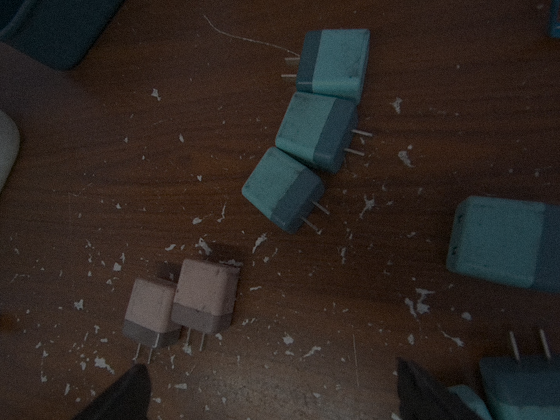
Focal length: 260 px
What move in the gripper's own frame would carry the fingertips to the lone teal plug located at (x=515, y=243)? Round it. Right by 5 in / up by 1 in / forward by 2 in
